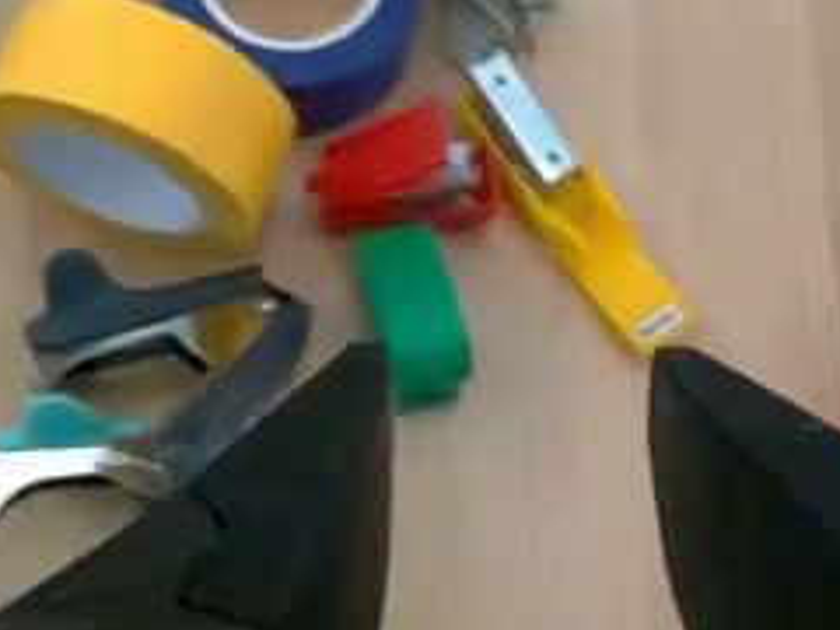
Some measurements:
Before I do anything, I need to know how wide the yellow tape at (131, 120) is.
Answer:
2.2 inches.
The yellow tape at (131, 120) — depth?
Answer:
8.0 inches.
